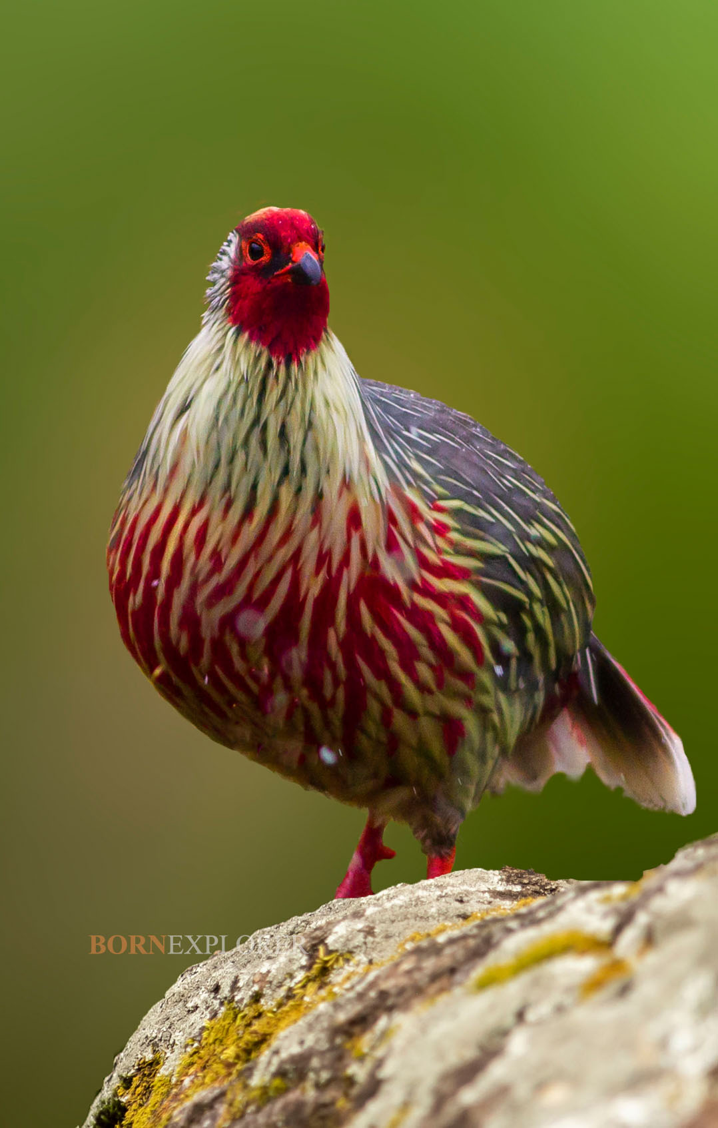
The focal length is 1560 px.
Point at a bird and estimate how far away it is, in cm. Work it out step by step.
Pixel: (361, 579)
Edge pixels: (186, 353), (671, 810)
Size in pixels = √((671 - 186)² + (810 - 353)²) = 666 px
Actual size ≈ 27.0 cm
Depth = focal length · actual size / size in pixels = 1560 · 27.0 / 666 = 63.2 cm
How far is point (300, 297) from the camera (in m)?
0.602
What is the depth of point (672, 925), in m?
0.401
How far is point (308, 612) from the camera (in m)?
0.612
